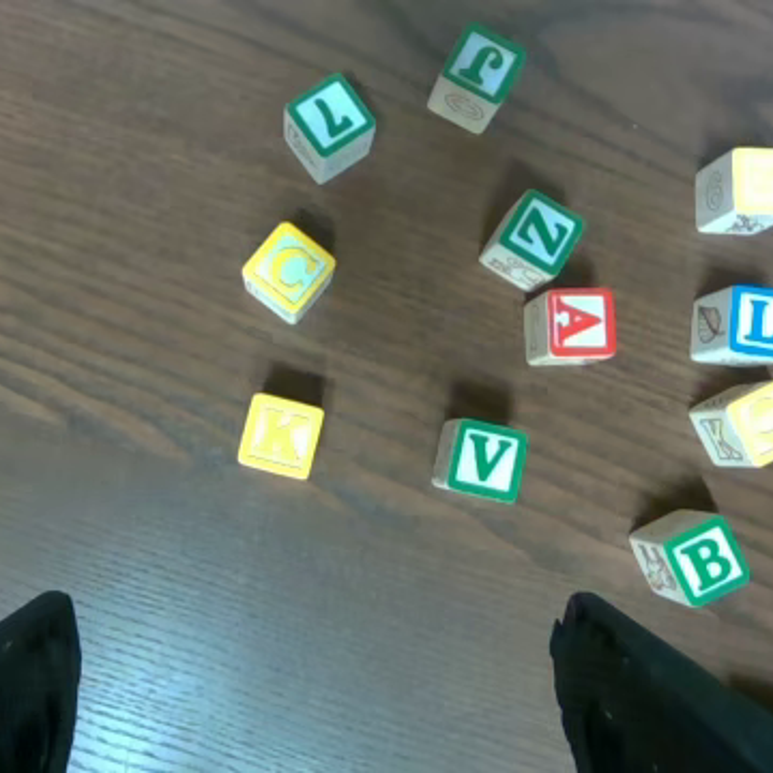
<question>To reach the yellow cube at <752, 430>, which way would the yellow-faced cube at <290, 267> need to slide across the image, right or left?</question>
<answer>right</answer>
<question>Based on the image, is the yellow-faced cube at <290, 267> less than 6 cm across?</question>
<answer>yes</answer>
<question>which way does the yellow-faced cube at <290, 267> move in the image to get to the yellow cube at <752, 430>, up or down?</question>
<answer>down</answer>
